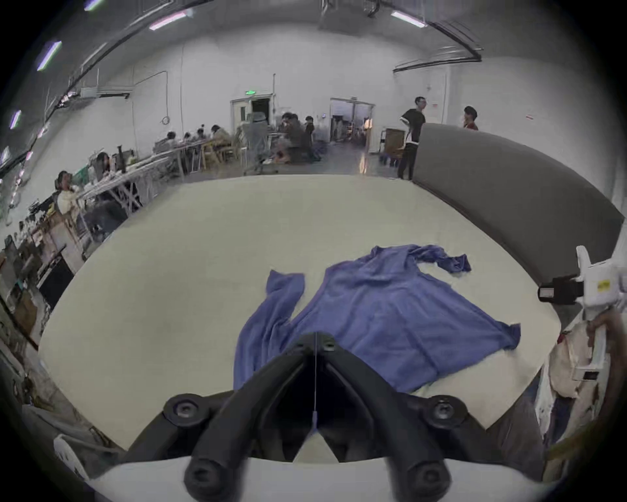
The estimated depth of the spot at pixel (280, 279) from the camera is 42.4 cm.
The vector from the spot at pixel (297, 146) to the spot at pixel (308, 188) has a length of 337.1 cm.
By my estimate, the spot at pixel (308, 188) is 98.4 cm from the camera.
The range from the camera to the spot at pixel (389, 185) is 115.0 cm.
